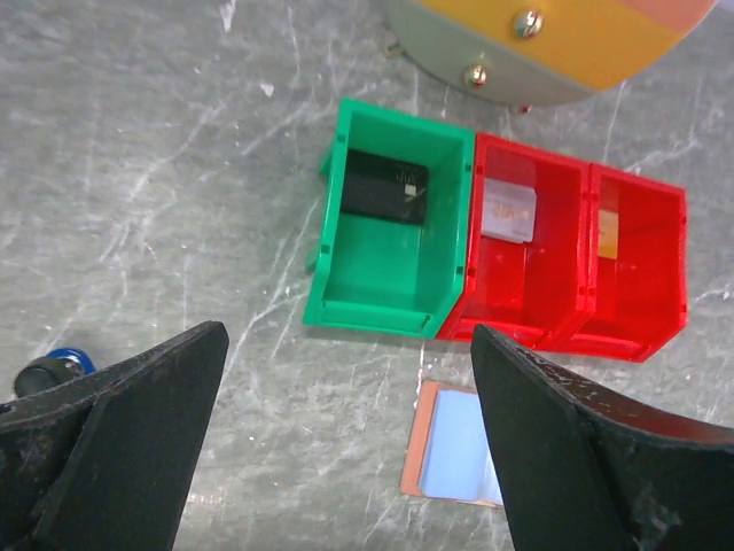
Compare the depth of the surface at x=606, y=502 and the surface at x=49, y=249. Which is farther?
The surface at x=49, y=249.
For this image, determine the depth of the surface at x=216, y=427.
Approximately 37.5 cm.
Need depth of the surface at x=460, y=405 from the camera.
Approximately 42.6 cm.
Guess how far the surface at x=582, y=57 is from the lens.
Approximately 37.5 cm.
